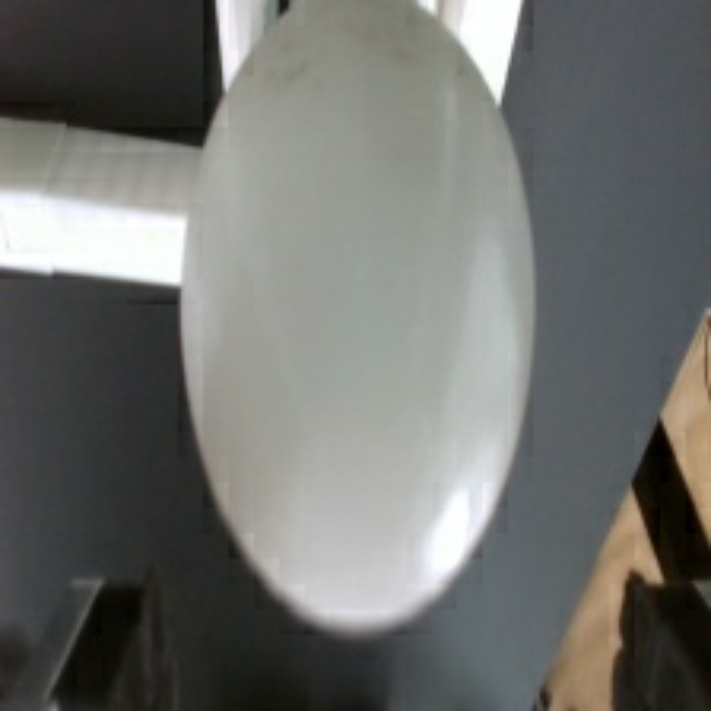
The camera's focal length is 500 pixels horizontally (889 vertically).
For my depth test, please say which of the point at x=411, y=677 and the bulb near x=357, y=303 is the farther object.
A. the bulb near x=357, y=303 B. the point at x=411, y=677
Answer: B
Estimate the distance from the camera to the point at x=522, y=636.
A. 39.7 centimetres B. 60.7 centimetres
Answer: A
Which is closer to the camera if you compare the point at x=557, y=61 and the point at x=179, y=388?
A. the point at x=179, y=388 B. the point at x=557, y=61
Answer: B
What's the depth to the point at x=58, y=433?
A. 13.2 centimetres B. 18.9 centimetres C. 27.0 centimetres D. 38.5 centimetres
Answer: C
From this vantage point, how far off is the point at x=119, y=334?
A. 6.3 centimetres B. 25.0 centimetres C. 12.5 centimetres D. 3.2 centimetres
Answer: B
Distance of the point at x=303, y=315 from camera < 10 centimetres?
A. Yes B. No
Answer: A
